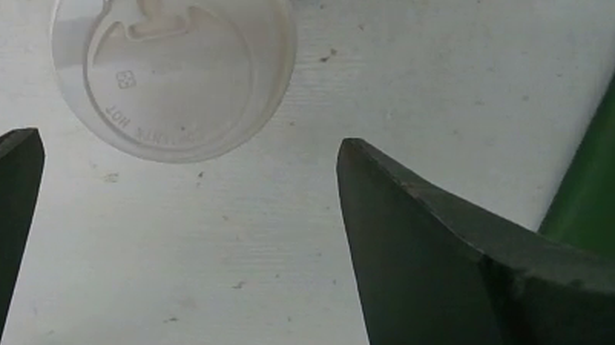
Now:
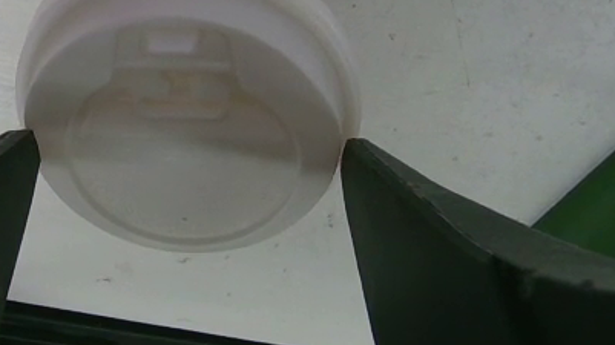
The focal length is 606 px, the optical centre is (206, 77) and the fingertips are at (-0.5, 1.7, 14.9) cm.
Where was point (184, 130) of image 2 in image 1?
[165, 47]
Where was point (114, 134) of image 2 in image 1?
[117, 63]
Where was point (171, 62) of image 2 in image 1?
out of view
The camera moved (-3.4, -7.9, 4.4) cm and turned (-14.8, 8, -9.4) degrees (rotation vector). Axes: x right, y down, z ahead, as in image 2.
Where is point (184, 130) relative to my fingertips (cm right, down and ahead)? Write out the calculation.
Match in image 1: (165, 47)
Lens distortion: small
Corrected for the turn = (165, 47) rotated by (14.8, -8, 9.4) degrees = (94, -132)
Shift in y = -132 − 130 = -262 px
Pixels from centre = -132 − 77 = -209 px
Depth = (focal length × move down − pixels from centre × move ahead) / shift = (606 × (-7.9) − (-209) × 4.4) / (-262) = (-4787.4 − (-919.6)) / (-262) = -3867.8 / (-262) = 14.8 cm
Right of the camera = (x − centre x) × depth / focal length = (184 − 206) × 14.8 / 606 = -0.5 cm
Down from the camera = (y − centre y) × depth / focal length = (130 − 77) × 14.8 / 606 = 1.3 cm
From the fingertips = (right, down, depth) − fingertips = (-0.5, 1.3, 14.8) − (-0.5, 1.7, 14.9) = (0.0, -0.4, -0.1) cm
Is that point where the fingertips would close? yes
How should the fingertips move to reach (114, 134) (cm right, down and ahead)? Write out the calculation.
Match in image 1: (117, 63)
Lens distortion: small
Corrected for the turn = (117, 63) rotated by (14.8, -8, 9.4) degrees = (39, -124)
Shift in y = -124 − 134 = -258 px
Pixels from centre = -124 − 77 = -201 px
Depth = (focal length × move down − pixels from centre × move ahead) / shift = (606 × (-7.9) − (-201) × 4.4) / (-258) = (-4787.4 − (-884.4)) / (-258) = -3903 / (-258) = 15.1 cm
Right of the camera = (x − centre x) × depth / focal length = (114 − 206) × 15.1 / 606 = -2.3 cm
Down from the camera = (y − centre y) × depth / focal length = (134 − 77) × 15.1 / 606 = 1.4 cm
From the fingertips = (right, down, depth) − fingertips = (-2.3, 1.4, 15.1) − (-0.5, 1.7, 14.9) = (-1.8, -0.3, 0.2) cm
Is that point where the fingertips would close? yes
